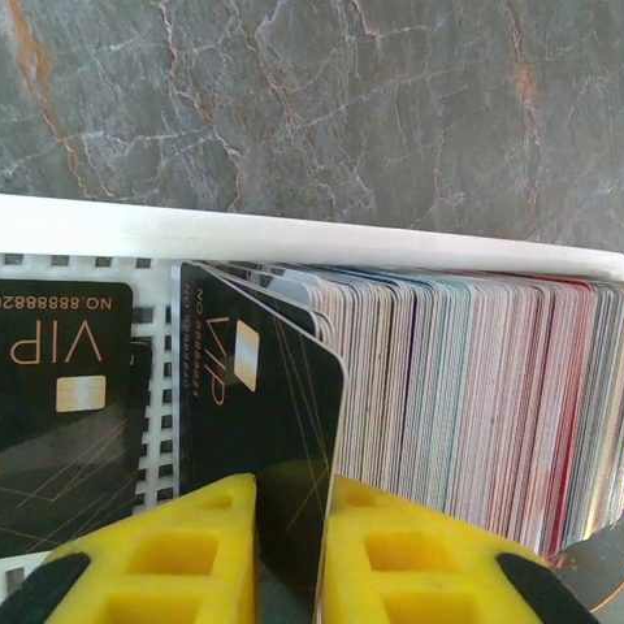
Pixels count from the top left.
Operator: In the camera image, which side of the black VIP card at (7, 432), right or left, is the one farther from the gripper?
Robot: left
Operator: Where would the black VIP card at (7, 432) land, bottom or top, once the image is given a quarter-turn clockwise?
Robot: top
